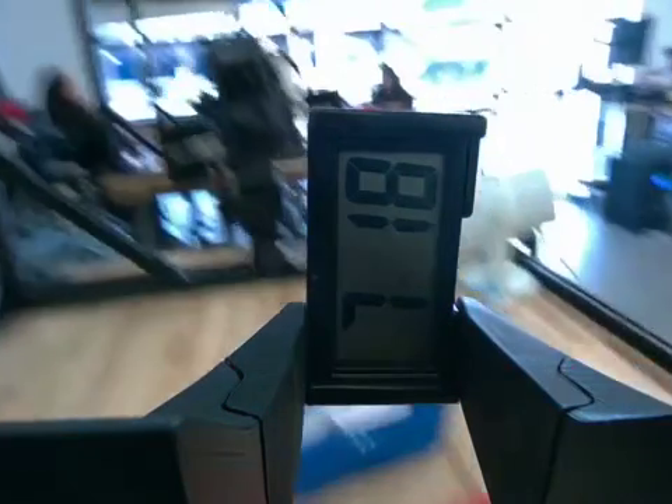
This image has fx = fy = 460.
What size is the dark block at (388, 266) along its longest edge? Roughly 6.1 cm.
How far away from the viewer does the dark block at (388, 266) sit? Roughly 9.7 cm.
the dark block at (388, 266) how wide Roughly 3.2 cm.
